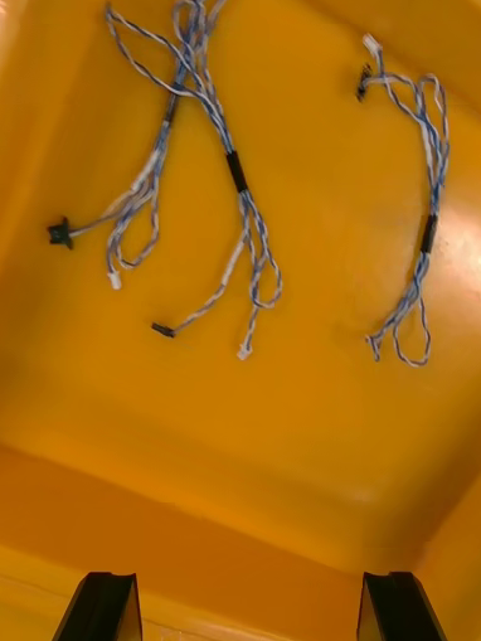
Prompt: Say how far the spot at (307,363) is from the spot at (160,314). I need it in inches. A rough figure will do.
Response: ~3 inches.

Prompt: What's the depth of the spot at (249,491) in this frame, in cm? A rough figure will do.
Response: ~29 centimetres.

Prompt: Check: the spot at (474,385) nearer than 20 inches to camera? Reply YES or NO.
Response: YES.

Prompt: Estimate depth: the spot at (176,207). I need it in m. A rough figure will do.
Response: ~0.24 metres.

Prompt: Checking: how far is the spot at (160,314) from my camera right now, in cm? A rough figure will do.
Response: ~26 centimetres.

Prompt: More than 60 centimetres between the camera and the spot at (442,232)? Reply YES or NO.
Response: NO.

